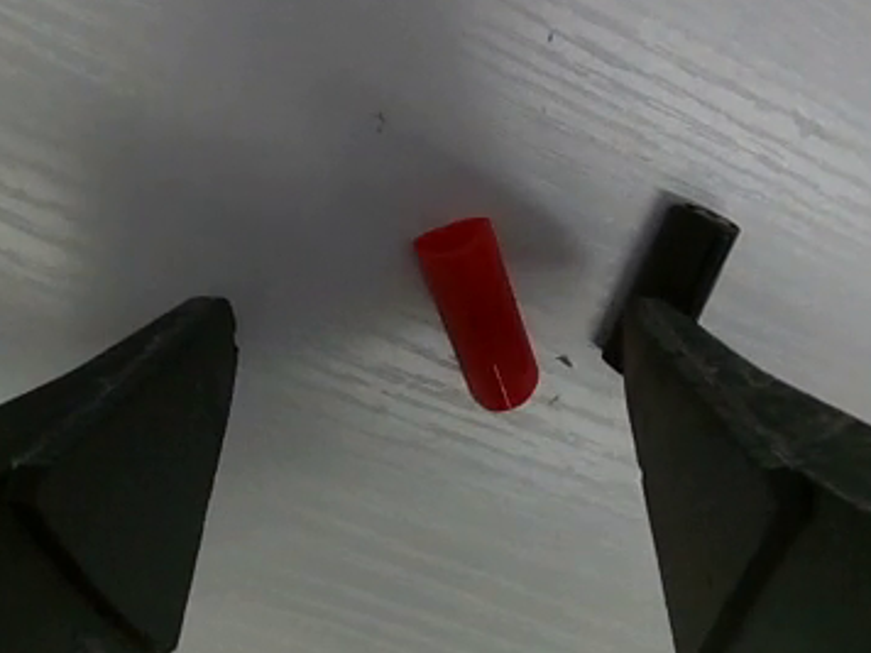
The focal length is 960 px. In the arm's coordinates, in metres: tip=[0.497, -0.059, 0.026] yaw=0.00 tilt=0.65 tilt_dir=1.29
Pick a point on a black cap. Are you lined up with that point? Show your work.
Black cap: at (678, 258)
Spot straight below the gripper: (421, 304)
Gap right in the picture ≈ 0.041 m
Gap up in the picture ≈ 0.006 m
Picture right, in the arm's axes = (cos(yaw), sin(yaw)) = (cos(0.00), sin(0.00)) = (1.000, 0.000)
Picture up, in the arm's axes = (-sin(yaw), cos(yaw)) = (0.000, 1.000)
Move = gap right · picture right + gap up · picture up = 0.041 · (1.000, 0.000) + 0.006 · (0.000, 1.000) = (0.041, 0.006) m
Goal = tip + move = (0.497, -0.059) + (0.041, 0.006) = (0.538, -0.053) m
Distance to move = √(0.041² + 0.006²) = 0.041 m
Lined up (within 0.02 m)? 0.041 ≥ 0.02, so no
